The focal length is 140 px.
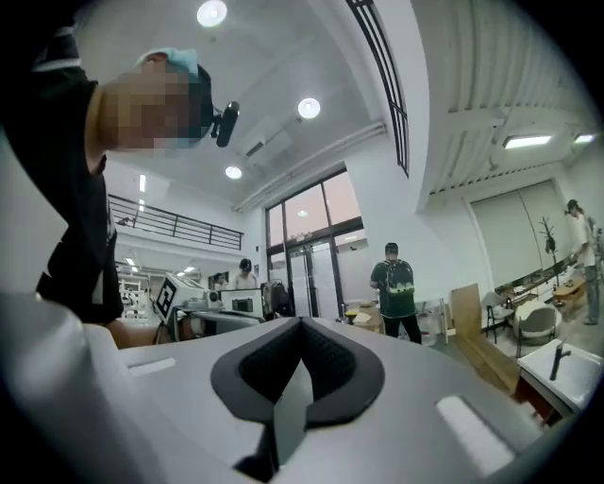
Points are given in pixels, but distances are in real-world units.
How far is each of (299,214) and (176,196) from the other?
14.438 ft

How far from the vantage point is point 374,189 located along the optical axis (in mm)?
3088

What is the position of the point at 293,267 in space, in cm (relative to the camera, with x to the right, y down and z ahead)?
(-28.2, 63.9, 445.1)

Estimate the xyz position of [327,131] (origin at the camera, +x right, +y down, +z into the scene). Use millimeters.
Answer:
(729, -3351, 3500)

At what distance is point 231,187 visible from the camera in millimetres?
5264

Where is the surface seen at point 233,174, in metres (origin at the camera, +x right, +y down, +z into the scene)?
(-2.230, -2.356, 4.127)

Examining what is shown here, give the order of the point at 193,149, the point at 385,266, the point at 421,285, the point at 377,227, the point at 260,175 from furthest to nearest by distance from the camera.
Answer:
the point at 260,175 → the point at 193,149 → the point at 377,227 → the point at 421,285 → the point at 385,266

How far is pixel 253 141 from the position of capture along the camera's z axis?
347.2cm

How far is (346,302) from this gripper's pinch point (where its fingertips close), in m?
3.48

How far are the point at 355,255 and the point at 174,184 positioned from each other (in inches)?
251.54

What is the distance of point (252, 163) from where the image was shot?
13.398 feet

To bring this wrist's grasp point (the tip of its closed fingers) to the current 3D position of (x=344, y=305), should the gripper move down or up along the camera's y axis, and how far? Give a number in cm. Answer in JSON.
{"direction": "down", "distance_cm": 128.2}

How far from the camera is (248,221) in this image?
5.83 m

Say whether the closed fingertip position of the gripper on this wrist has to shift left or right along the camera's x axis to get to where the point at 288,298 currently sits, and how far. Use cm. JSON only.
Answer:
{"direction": "left", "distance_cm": 38.9}

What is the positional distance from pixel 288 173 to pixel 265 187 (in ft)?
3.28

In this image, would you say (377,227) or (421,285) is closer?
(421,285)

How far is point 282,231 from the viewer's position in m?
5.01

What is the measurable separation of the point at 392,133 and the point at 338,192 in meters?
2.11

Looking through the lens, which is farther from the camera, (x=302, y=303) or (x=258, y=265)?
(x=258, y=265)

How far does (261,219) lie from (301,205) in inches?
68.73

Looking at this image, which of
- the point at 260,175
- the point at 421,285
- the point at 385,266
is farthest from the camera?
the point at 260,175

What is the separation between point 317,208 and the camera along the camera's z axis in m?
4.31

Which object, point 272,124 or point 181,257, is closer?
point 272,124

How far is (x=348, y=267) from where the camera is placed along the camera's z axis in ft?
11.38

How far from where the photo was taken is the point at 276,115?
9.991 feet

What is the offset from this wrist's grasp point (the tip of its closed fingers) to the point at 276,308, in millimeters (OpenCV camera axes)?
(-718, 1677, 3686)

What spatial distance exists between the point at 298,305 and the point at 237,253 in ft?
10.02
